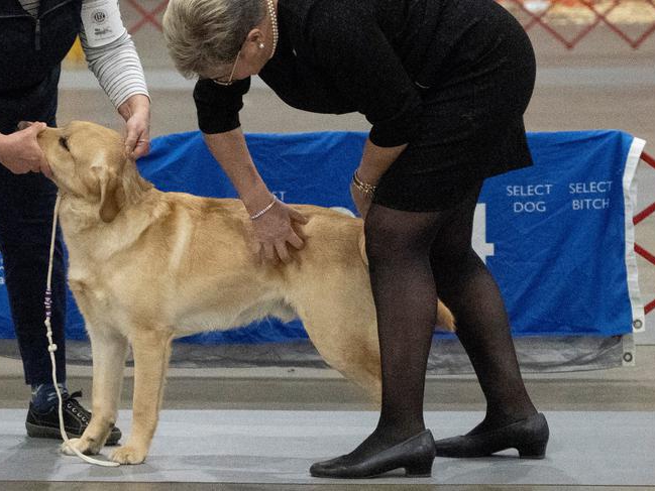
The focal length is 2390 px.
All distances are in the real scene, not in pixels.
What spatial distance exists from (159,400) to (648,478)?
1191mm

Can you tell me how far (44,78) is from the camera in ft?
20.0

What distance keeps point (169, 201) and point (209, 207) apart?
12 cm

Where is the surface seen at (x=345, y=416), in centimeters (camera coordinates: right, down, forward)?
(5, 49, 677)

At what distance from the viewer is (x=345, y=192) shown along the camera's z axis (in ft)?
25.5

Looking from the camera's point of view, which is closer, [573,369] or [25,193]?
[25,193]

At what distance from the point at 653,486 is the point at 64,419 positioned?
1694 millimetres

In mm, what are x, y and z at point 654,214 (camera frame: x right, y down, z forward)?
(1645, -157, 12039)

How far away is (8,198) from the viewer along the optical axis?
6145 mm

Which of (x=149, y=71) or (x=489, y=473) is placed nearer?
(x=489, y=473)

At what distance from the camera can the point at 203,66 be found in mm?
4849

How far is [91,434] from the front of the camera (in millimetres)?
5987

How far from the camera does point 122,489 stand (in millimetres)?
5484

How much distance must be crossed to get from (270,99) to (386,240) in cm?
1485

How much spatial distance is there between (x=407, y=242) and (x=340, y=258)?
521 millimetres

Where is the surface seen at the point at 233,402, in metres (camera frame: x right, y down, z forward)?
(-0.29, 0.48, 7.30)

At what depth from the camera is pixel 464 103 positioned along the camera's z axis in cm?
511

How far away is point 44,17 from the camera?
5771 millimetres

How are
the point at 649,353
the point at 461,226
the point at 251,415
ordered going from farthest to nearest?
the point at 649,353, the point at 251,415, the point at 461,226

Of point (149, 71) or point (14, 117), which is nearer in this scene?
point (14, 117)

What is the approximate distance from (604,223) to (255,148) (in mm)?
1155

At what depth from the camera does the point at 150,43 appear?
2656 cm

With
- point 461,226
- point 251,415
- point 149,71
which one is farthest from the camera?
point 149,71
